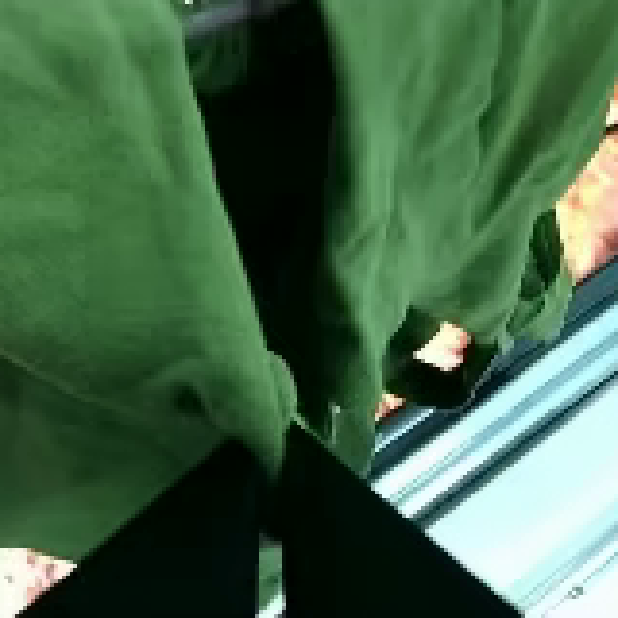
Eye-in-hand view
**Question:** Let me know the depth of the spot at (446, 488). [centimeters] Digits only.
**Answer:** 59.6

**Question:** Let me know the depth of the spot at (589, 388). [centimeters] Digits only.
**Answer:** 64.1

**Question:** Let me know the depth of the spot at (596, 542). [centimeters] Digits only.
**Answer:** 61.4

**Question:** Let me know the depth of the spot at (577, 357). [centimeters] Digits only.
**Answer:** 64.3

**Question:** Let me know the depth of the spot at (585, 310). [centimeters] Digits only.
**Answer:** 65.1

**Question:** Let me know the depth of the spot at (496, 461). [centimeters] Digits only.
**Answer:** 61.0

